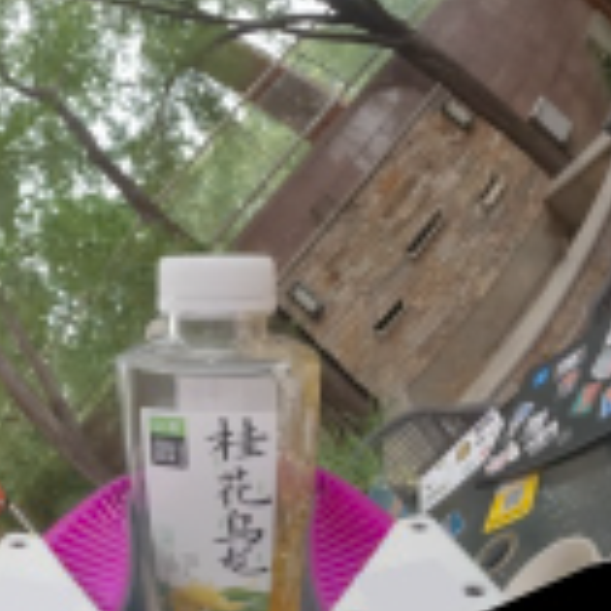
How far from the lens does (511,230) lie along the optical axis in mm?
3379

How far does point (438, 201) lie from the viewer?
3.439m

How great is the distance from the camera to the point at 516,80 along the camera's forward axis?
3384mm

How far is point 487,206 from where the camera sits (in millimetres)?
3410

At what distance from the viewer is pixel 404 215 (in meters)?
3.450

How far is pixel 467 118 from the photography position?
11.321 ft

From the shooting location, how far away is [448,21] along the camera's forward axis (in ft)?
11.166

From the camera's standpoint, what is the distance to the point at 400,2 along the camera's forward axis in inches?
133.76

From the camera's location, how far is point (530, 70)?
3.375m

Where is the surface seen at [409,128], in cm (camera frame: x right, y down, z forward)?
(99.5, -155.1, 348.8)
